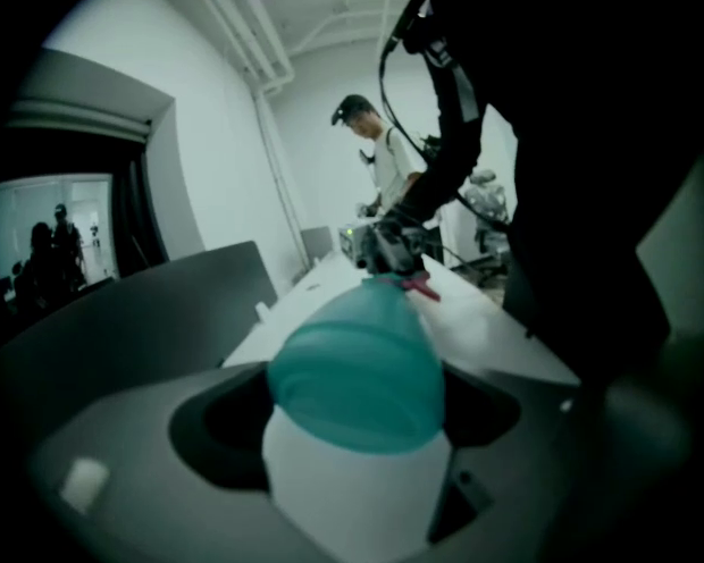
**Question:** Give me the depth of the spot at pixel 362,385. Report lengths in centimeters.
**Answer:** 6.7

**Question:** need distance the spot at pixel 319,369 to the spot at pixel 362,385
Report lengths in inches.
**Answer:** 0.8

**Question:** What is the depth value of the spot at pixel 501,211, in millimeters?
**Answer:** 1408

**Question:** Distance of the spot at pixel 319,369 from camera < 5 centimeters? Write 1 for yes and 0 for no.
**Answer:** 0

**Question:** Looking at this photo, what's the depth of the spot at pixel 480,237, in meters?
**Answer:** 1.401

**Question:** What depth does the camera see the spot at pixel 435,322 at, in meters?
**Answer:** 0.283

